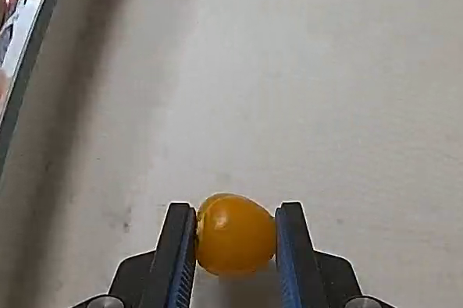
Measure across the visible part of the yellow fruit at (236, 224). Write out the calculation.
Actual size ~ 2.2 cm
Edges: (235, 278), (238, 195)
Size in pixels = sqrt((238 - 235)**2 + (278 - 195)**2) = 83 px
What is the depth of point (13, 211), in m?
0.13
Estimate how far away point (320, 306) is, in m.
0.08
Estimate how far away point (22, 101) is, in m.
0.13
